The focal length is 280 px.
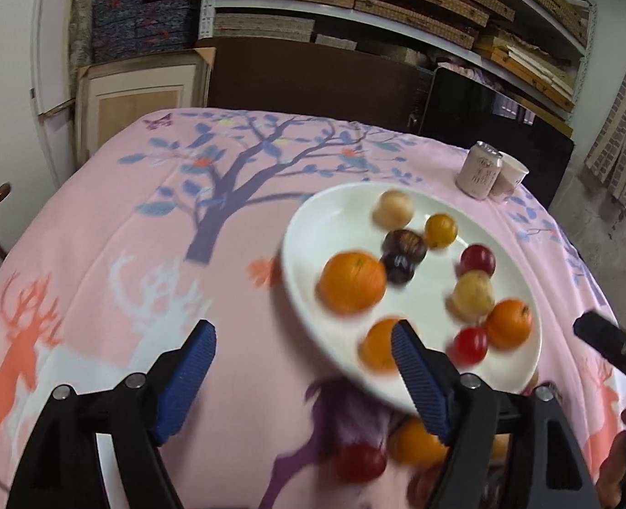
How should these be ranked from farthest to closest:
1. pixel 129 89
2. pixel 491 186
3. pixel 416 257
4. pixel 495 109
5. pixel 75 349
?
pixel 495 109
pixel 129 89
pixel 491 186
pixel 416 257
pixel 75 349

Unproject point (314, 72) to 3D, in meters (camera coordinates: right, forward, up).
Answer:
(0.011, 0.927, 0.702)

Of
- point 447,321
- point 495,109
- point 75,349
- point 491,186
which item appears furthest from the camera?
point 495,109

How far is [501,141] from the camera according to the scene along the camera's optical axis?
3.263 ft

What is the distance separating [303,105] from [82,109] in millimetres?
995

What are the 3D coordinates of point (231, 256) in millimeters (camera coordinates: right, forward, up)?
(-71, 239, -2)

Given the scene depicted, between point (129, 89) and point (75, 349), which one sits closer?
point (75, 349)

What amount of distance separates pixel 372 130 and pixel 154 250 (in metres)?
0.49

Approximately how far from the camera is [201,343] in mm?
98

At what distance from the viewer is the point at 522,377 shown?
0.16 m

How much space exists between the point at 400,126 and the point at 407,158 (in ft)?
2.42

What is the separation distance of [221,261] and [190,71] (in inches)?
39.55

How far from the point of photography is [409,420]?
146mm

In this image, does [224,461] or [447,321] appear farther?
[447,321]

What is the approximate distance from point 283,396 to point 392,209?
8.24 inches

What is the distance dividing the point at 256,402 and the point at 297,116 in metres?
0.52

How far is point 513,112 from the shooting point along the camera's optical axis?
89.4 cm

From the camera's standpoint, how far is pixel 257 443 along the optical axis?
0.457 feet

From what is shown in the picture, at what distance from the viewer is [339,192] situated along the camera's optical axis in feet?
0.93

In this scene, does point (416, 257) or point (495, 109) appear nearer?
point (416, 257)

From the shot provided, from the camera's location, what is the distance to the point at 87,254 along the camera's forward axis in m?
0.19

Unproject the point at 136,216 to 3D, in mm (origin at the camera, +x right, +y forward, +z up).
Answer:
(-180, 246, 38)

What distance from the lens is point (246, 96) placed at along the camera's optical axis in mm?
954
